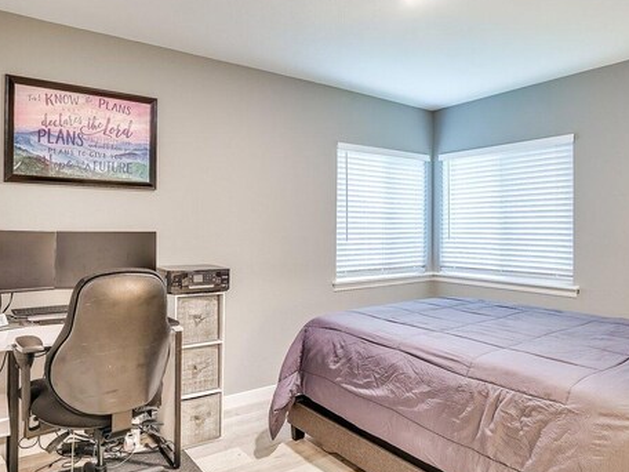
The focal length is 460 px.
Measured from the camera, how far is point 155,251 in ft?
9.28

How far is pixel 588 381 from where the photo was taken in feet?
6.03

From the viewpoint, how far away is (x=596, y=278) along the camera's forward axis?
3656 mm

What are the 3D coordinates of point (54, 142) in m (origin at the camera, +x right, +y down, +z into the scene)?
(-1.53, -0.55, 2.57)

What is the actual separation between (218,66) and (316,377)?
2.21 meters

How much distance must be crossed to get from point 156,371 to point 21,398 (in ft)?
1.87

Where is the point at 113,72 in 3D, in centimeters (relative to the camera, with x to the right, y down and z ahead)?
(-127, -103, 279)

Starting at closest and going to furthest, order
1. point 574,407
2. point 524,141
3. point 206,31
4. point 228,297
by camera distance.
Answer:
point 574,407 → point 206,31 → point 228,297 → point 524,141

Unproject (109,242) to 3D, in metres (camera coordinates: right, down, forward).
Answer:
(-1.21, 0.04, 2.62)

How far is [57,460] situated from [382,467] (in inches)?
70.4

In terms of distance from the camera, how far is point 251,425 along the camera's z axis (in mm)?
3103

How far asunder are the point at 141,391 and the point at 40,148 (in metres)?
1.57

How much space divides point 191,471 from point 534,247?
3138mm

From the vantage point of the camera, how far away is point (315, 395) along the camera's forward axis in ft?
8.90

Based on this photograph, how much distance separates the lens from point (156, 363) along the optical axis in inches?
78.3

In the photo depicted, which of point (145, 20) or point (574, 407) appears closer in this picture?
point (574, 407)

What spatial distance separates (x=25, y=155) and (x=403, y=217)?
10.8 ft

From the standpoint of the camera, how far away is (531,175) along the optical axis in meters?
4.04

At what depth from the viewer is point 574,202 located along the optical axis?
148 inches

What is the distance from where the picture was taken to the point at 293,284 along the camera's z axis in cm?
373

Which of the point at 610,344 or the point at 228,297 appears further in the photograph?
the point at 228,297

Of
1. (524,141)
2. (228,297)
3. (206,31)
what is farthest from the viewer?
(524,141)
